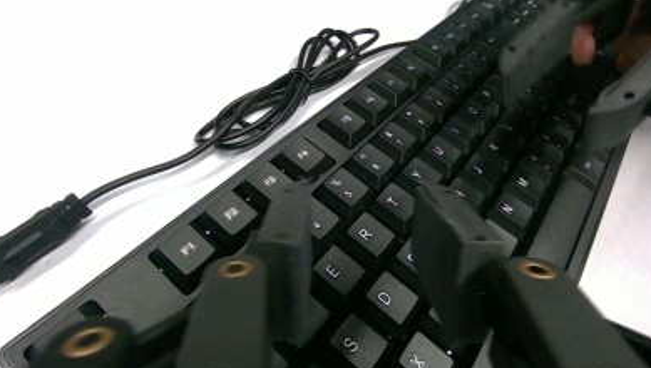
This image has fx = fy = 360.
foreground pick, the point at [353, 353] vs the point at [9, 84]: the point at [353, 353]
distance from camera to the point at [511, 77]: 179 millimetres
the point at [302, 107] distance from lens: 196 millimetres
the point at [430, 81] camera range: 195 millimetres
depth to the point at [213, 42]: 219 millimetres
